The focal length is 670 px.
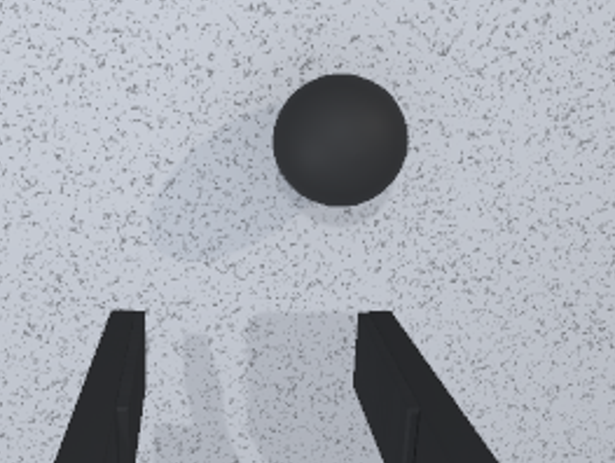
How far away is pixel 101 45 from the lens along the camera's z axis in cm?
19.3

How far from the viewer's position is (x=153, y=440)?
0.24m

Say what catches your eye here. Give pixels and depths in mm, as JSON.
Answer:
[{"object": "ball", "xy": [340, 141], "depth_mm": 180}]

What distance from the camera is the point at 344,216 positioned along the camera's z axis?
23.0cm

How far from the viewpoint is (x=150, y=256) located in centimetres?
22.0

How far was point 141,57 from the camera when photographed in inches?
7.76

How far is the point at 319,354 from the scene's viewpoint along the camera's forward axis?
0.806 ft
